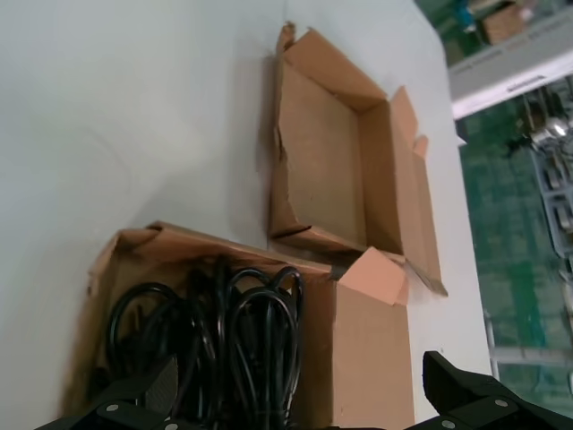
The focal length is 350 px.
Work out how far the spot at pixel column 136, row 210 is from the camera's viewpoint. (in meters)
0.269 meters
Give a pixel on an empty box, and its distance along the optical axis in meters.
column 331, row 170, 0.447 meters
